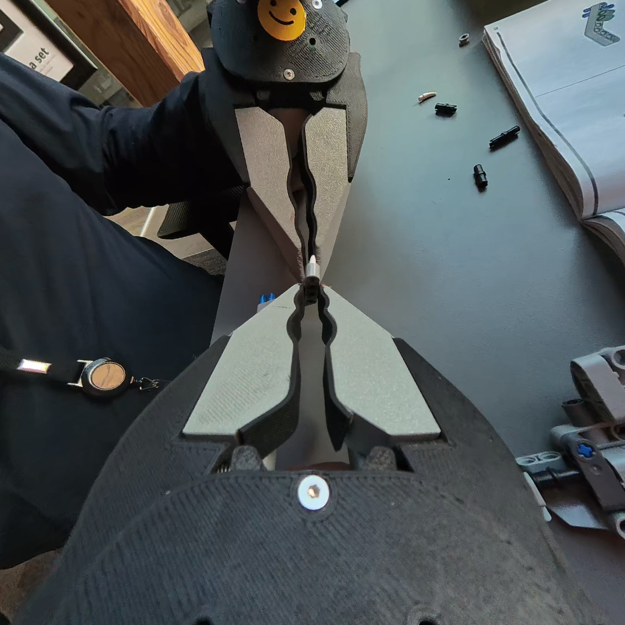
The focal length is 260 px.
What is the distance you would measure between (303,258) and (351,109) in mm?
90

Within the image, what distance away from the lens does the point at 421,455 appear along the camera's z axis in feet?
0.197

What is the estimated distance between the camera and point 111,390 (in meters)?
0.209

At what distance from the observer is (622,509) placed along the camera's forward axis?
8.7 cm

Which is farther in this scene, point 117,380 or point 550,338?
point 117,380

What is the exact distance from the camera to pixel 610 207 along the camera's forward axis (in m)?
0.126

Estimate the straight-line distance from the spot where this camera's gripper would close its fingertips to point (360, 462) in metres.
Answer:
0.095

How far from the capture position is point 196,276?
0.341m

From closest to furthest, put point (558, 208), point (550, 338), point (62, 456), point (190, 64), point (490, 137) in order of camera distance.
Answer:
point (550, 338), point (558, 208), point (490, 137), point (62, 456), point (190, 64)

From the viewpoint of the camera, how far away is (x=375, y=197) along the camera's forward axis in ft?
0.658

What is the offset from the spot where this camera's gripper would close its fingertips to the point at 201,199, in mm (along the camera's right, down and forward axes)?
(-161, -150, 228)

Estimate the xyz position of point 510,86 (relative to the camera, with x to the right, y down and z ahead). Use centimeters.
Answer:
(13.7, -15.5, 18.1)

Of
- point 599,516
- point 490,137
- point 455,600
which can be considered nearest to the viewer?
point 455,600

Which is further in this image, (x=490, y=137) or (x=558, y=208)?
(x=490, y=137)

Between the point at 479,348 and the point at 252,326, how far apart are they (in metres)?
0.112

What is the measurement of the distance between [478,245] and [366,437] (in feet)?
0.454

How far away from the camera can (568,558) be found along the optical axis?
9.4 cm

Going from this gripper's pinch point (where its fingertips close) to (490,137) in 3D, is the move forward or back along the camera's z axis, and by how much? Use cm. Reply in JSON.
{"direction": "forward", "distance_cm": 2.4}

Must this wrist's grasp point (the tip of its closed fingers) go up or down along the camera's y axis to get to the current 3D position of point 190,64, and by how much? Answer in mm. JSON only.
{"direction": "up", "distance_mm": 686}

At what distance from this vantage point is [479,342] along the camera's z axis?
133mm

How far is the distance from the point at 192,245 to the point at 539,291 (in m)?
1.810

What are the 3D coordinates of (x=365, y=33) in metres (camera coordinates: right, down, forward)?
(0.061, -0.324, 0.304)

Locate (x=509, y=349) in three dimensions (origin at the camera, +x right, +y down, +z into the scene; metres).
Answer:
(0.095, 0.018, 0.126)

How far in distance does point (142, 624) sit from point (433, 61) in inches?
14.00

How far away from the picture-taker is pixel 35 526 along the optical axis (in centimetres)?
20.2

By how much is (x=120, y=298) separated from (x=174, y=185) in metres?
0.164
